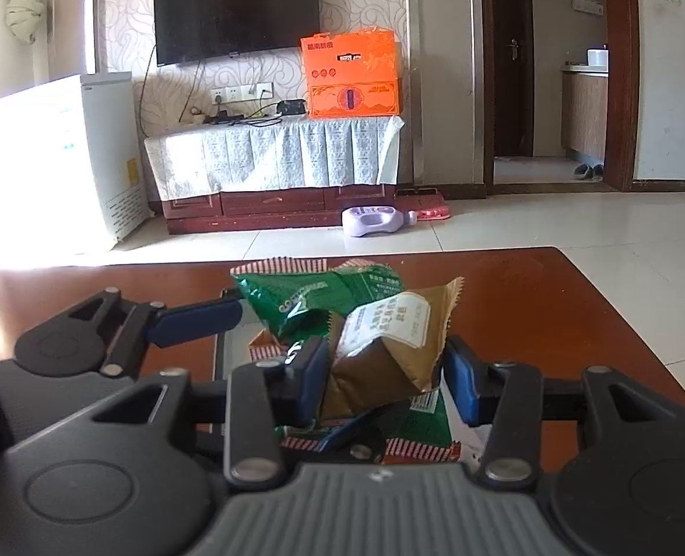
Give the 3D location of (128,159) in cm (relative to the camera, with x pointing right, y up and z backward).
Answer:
(-119.1, 61.8, -212.1)

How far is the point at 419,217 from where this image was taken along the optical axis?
1961 millimetres

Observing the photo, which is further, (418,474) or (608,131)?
(608,131)

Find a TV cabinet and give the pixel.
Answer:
(271, 161)

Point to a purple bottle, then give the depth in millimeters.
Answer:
(376,221), 1855 millimeters

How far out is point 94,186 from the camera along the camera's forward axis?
178.1 cm

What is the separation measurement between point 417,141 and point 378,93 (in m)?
0.52

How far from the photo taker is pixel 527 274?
1.567ft

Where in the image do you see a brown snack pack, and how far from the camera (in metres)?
[385, 356], 0.125 metres

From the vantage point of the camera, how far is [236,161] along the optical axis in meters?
1.92

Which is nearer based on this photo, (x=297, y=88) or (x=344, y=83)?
(x=344, y=83)

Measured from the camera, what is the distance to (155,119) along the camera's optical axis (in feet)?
7.42

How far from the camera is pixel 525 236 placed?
176.6 cm

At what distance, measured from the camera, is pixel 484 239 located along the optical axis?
5.805 feet

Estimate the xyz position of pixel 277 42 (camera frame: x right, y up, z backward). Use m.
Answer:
(-0.357, 1.196, -1.981)

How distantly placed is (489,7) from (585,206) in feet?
3.90

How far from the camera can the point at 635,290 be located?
48.95 inches

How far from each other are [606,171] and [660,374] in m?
2.65

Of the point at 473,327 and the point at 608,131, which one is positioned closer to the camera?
the point at 473,327

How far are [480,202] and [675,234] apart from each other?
105.6cm

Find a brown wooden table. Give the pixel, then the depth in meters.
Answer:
[551, 313], 0.401 meters
